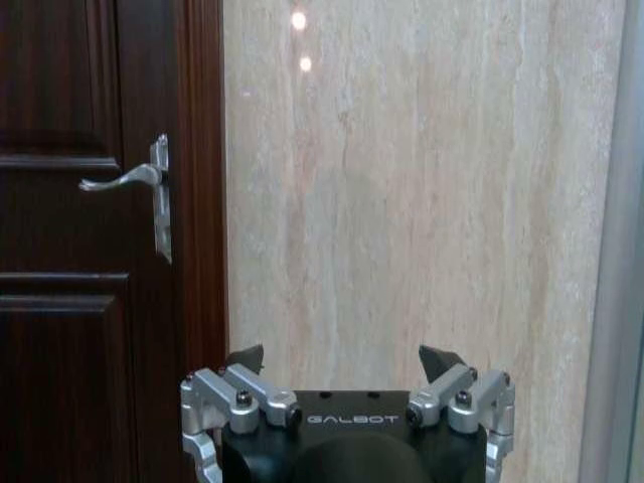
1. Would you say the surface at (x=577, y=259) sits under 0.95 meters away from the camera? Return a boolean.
True
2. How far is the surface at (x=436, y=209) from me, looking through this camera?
Maybe 41.0 centimeters.
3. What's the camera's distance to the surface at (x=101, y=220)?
Roughly 49.3 centimeters from the viewpoint.
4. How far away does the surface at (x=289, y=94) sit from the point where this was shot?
Close to 39.6 centimeters.
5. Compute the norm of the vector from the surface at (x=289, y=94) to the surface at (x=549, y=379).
Straight line: 44.0 centimeters.
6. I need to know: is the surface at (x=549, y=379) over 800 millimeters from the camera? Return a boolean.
False
